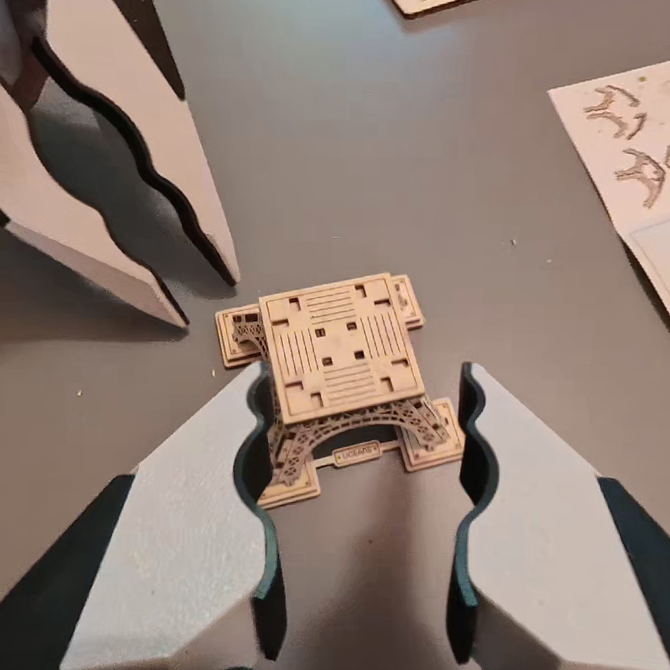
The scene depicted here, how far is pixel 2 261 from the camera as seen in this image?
23.0 cm

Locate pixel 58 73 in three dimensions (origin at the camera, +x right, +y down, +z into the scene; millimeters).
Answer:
(-83, -77, 174)

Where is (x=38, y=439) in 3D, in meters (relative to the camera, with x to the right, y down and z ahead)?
(-0.111, 0.042, 0.193)

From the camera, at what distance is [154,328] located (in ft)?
0.70

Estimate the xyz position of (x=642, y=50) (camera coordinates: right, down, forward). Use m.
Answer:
(0.174, -0.154, 0.296)

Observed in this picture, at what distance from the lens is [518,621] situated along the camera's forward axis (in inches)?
2.34

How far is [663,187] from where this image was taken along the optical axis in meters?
0.24

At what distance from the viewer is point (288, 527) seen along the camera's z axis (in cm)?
17.6

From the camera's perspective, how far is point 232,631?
63mm

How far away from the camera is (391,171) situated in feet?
0.84

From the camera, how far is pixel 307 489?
7.02 inches

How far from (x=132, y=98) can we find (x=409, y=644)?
0.20 metres

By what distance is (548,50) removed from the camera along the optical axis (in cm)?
29.5
